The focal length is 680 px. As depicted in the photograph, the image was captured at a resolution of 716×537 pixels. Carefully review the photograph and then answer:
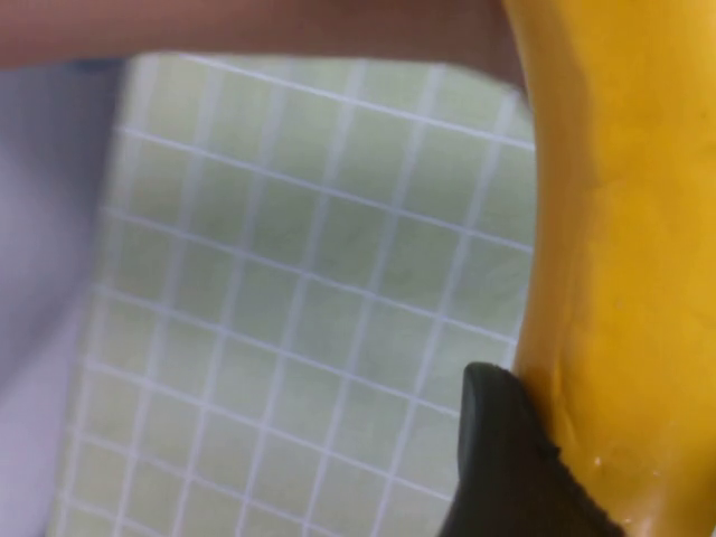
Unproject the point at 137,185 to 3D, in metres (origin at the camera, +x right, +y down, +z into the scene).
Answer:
(-0.127, -0.058, 0.398)

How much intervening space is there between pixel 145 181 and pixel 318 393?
158 mm

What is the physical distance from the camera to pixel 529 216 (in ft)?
1.106

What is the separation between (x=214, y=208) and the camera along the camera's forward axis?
38.6 centimetres

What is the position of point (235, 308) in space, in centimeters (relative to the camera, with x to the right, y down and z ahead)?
(-6.9, 1.4, 39.3)

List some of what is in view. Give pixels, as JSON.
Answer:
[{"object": "banana", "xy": [627, 247]}]

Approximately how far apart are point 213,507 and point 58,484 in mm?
111

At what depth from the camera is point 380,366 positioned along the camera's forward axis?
1.223 feet

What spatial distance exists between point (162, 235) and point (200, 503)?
0.548 feet

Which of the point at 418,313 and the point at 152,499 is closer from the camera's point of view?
the point at 418,313

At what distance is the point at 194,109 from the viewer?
1.248ft

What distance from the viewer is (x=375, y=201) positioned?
0.359 meters

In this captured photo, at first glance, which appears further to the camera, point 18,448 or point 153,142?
point 18,448

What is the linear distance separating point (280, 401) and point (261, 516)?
0.075 meters

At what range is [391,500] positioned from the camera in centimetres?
38.5

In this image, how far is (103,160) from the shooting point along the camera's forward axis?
15.82 inches

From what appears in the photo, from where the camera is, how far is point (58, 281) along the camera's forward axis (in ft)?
1.396

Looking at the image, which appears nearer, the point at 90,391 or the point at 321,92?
the point at 321,92
